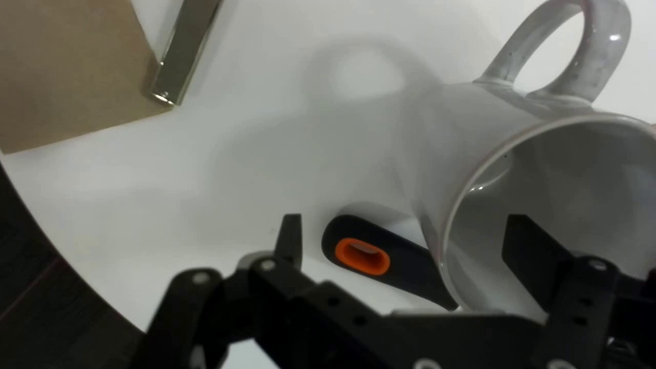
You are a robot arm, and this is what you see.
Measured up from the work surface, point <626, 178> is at 10cm.
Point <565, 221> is 7cm above the work surface.
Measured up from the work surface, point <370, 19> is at 0cm.
